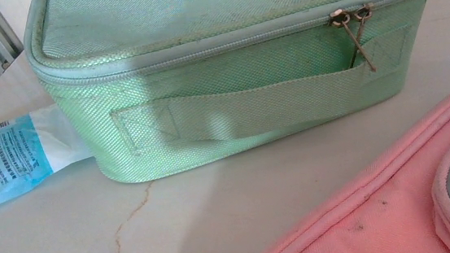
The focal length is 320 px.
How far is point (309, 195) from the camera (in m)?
0.19
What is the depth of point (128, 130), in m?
0.18
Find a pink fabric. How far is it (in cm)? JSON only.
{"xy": [375, 229], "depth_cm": 12.9}
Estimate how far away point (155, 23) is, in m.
0.17
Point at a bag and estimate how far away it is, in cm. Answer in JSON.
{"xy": [177, 71], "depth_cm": 16.5}
